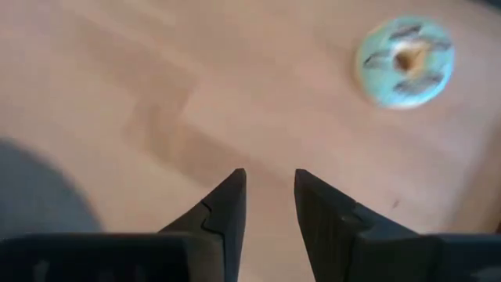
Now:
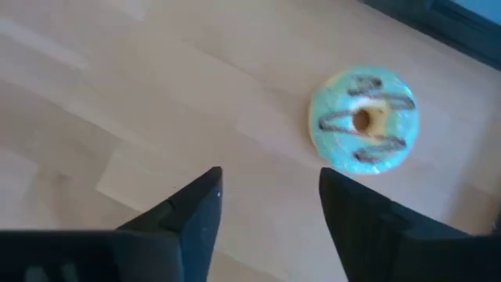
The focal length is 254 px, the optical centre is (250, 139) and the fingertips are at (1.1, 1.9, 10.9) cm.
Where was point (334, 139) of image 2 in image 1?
[377, 74]
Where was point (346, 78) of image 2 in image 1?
[388, 26]
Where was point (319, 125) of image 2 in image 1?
[364, 65]
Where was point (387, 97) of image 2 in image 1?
[424, 39]
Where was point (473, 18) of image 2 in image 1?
out of view
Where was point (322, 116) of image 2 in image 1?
[366, 58]
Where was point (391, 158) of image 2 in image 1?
[428, 90]
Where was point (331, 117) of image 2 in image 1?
[375, 57]
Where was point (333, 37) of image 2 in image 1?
out of view
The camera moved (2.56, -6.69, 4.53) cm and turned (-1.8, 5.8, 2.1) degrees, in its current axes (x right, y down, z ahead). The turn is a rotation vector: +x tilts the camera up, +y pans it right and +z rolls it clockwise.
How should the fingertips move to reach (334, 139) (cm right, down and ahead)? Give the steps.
Match in image 1: (377, 74)
Lens distortion: small
Without the rotation = (377, 74) rotated by (1.8, -5.8, -2.1) degrees = (345, 64)
Disparity in y = 64 - 139 = -75 px
Pixels from centre = 64 - 139 = -75 px
Depth = (focal length * move down - pixels from centre * move ahead) / disparity = (254 * (-6.69) - (-75) * 4.53) / (-75) = (-1699.26 - (-339.75)) / (-75) = -1359.51 / (-75) = 18.1 cm
Right of the camera = (x - centre x) * depth / focal length = (334 - 250) * 18.1 / 254 = 6.0 cm
Down from the camera = (y - centre y) * depth / focal length = (139 - 139) * 18.1 / 254 = 0.0 cm
Offset = (right, down, depth) - fingertips = (6.0, 0.0, 18.1) - (1.1, 1.9, 10.9) = (4.9, -1.9, 7.2) cm
Between the fingers? no
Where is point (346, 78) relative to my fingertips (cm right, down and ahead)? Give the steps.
Match in image 1: (388, 26)
Lens distortion: small
Without the rotation = (388, 26) rotated by (1.8, -5.8, -2.1) degrees = (354, 18)
Disparity in y = 18 - 78 = -60 px
Pixels from centre = 18 - 139 = -121 px
Depth = (focal length * move down - pixels from centre * move ahead) / disparity = (254 * (-6.69) - (-121) * 4.53) / (-60) = (-1699.26 - (-548.13)) / (-60) = -1151.13 / (-60) = 19.2 cm
Right of the camera = (x - centre x) * depth / focal length = (346 - 250) * 19.2 / 254 = 7.3 cm
Down from the camera = (y - centre y) * depth / focal length = (78 - 139) * 19.2 / 254 = -4.6 cm
Offset = (right, down, depth) - fingertips = (7.3, -4.6, 19.2) - (1.1, 1.9, 10.9) = (6.2, -6.5, 8.3) cm
Between the fingers? no
